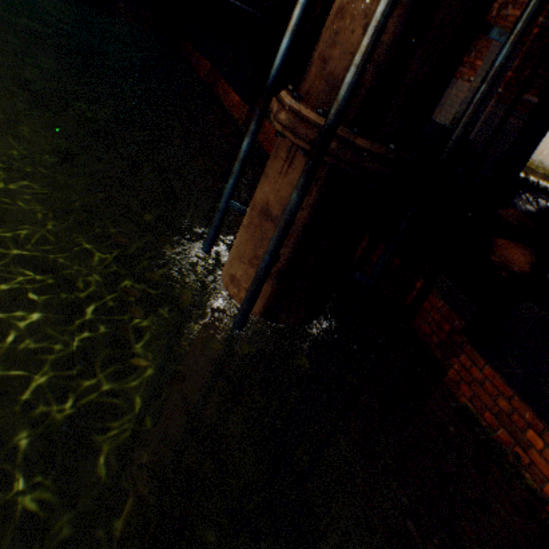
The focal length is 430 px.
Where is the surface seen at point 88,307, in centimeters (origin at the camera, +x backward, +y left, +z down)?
(-876, 345, 59)

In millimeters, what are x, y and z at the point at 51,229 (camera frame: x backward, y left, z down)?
(-10542, 5020, -1102)

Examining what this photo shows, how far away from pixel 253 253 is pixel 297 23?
1834 mm

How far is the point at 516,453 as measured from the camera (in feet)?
11.1

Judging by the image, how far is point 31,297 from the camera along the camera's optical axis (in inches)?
345

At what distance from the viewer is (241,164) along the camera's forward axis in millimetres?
3781

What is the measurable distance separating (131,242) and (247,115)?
4.22 meters

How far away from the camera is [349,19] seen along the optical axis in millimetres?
2689

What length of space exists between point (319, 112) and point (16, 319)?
7444 millimetres

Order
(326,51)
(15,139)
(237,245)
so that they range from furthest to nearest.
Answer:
(15,139) > (237,245) > (326,51)

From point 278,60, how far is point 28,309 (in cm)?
718

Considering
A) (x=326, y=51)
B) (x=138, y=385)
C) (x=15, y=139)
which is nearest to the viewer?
(x=326, y=51)

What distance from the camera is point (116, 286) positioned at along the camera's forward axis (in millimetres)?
9452

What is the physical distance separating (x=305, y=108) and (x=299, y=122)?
112mm

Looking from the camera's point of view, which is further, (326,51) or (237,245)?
(237,245)

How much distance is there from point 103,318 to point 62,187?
211 inches

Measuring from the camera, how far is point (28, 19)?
1403 centimetres

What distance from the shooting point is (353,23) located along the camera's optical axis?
2.66 meters

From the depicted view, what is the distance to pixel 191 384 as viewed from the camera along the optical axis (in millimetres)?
4355

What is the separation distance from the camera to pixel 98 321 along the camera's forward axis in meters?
8.55

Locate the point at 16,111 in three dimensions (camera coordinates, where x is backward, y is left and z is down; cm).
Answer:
(-1440, 803, -524)

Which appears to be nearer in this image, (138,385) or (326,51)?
(326,51)

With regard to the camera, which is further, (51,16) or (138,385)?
(51,16)
